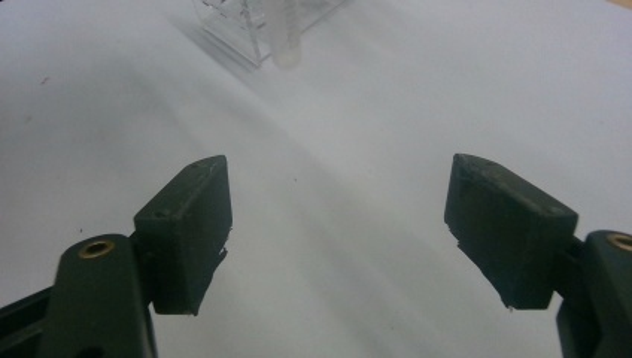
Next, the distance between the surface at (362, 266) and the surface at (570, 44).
23.3 cm
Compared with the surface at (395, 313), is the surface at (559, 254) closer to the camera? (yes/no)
Yes
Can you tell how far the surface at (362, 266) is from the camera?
17.3 cm
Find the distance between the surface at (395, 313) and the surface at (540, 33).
24.2 cm
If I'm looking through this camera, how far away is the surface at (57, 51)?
28.1 cm
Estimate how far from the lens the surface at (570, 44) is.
24.1 cm
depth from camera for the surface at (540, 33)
24.9 cm
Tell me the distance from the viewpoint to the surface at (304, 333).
15.9 cm
